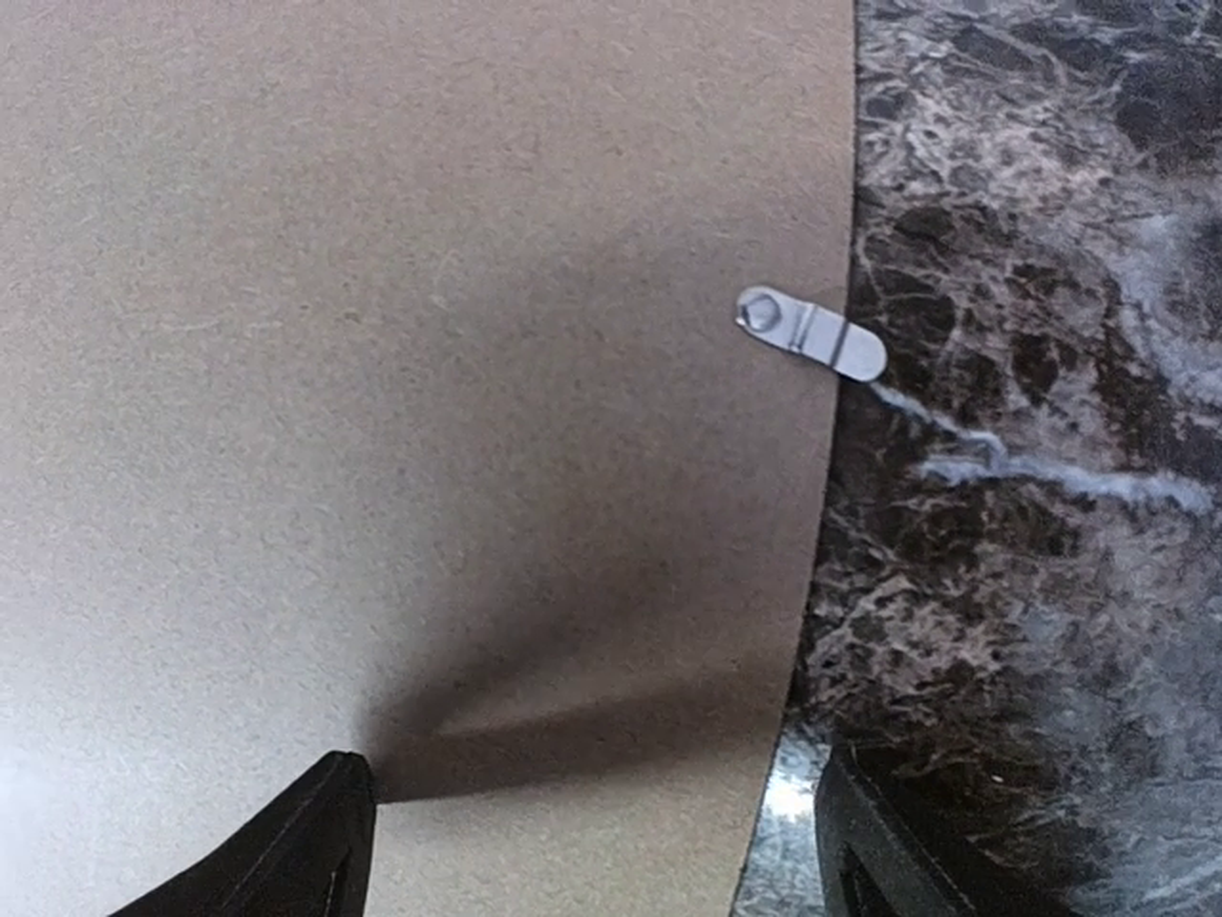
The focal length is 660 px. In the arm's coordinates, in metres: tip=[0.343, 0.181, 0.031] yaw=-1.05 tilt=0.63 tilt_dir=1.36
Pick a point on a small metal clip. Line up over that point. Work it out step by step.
Small metal clip: pixel (787, 323)
Spot straight below the gripper: (622, 767)
Gap right in the picture ≈ 0.024 m
Gap up in the picture ≈ 0.073 m
Picture right, in the arm's axes = (cos(yaw), sin(yaw)) = (cos(-1.05), sin(-1.05)) = (0.498, -0.867)
Picture up, in the arm's axes = (-sin(yaw), cos(yaw)) = (0.867, 0.498)
Move = gap right * picture right + gap up * picture up = 0.024 * (0.498, -0.867) + 0.073 * (0.867, 0.498) = (0.075, 0.016) m
Goal = tip + move = (0.343, 0.181) + (0.075, 0.016) = (0.418, 0.197) m
Distance to move = sqrt(0.075^2 + 0.016^2) = 0.077 m
Lined up before moving (within 0.02 m)? 0.077 >= 0.02, so no
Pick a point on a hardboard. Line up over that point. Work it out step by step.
Hardboard: pixel (405, 459)
Spot straight below the gripper: (622, 767)
Gap right in the picture ≈ -0.032 m
Gap up in the picture ≈ 0.052 m
Picture right, in the arm's axes = (cos(yaw), sin(yaw)) = (cos(-1.05), sin(-1.05)) = (0.498, -0.867)
Picture up, in the arm's axes = (-sin(yaw), cos(yaw)) = (0.867, 0.498)
Move = gap right * picture right + gap up * picture up = -0.032 * (0.498, -0.867) + 0.052 * (0.867, 0.498) = (0.029, 0.054) m
Goal = tip + move = (0.343, 0.181) + (0.029, 0.054) = (0.372, 0.235) m
Distance to move = sqrt(0.029^2 + 0.054^2) = 0.061 m
Lined up before moving (within 0.02 m)? 0.061 >= 0.02, so no
